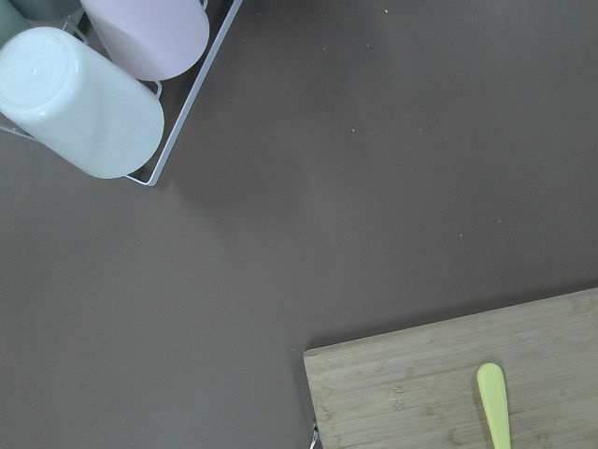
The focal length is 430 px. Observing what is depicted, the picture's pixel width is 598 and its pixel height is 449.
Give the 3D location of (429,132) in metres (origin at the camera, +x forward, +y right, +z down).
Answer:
(0.390, 0.117, -0.085)

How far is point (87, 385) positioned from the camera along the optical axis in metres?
0.394

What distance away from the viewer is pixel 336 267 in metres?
0.391

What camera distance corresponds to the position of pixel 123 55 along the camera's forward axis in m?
0.288

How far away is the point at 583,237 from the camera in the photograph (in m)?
0.387

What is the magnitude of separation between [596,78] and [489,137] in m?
0.110

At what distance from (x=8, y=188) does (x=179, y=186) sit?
0.158 meters

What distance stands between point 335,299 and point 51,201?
0.273m

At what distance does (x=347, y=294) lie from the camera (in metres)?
0.390

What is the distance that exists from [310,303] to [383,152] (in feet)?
0.496

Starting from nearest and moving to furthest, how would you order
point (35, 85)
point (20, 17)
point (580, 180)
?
point (35, 85) < point (20, 17) < point (580, 180)

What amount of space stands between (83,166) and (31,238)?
6.20 inches

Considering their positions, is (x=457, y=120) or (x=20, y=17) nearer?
(x=20, y=17)

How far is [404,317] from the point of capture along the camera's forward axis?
0.389 m

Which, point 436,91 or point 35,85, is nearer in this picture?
point 35,85

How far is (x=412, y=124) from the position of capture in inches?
15.37

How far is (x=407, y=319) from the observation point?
389 millimetres

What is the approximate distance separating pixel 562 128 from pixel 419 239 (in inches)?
6.41

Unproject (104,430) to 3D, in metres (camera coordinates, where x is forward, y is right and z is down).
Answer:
(0.393, -0.177, 0.185)

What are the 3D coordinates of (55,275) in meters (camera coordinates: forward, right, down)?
(0.395, -0.222, 0.044)

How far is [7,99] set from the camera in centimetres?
23.3

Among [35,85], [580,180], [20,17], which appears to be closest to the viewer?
[35,85]
